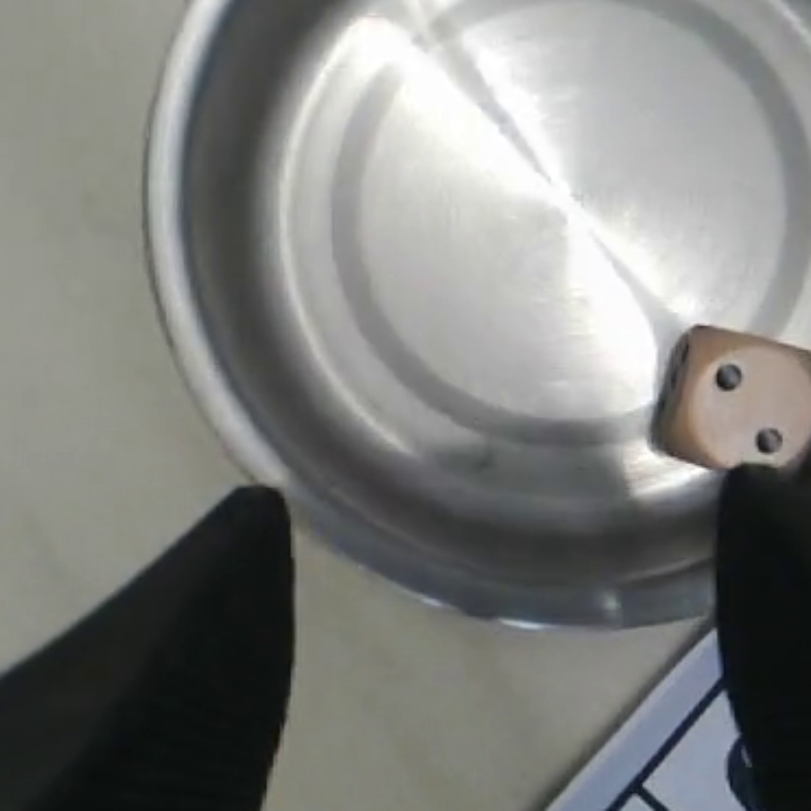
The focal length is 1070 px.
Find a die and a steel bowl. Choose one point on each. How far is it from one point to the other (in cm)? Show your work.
Die: at (742, 396), depth ≈ 22.4 cm
Steel bowl: at (530, 101), depth ≈ 25.9 cm
Offset across the image ≈ 8.0 cm
Depth offset = 25.9 - 22.4 = 3.5 cm
Straight-line distance = √(offset across the image² + depth offset²) = √(8.0² + 3.5²) = 8.7 cm
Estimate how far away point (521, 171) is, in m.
0.258
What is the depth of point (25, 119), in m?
0.267
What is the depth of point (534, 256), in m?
0.257
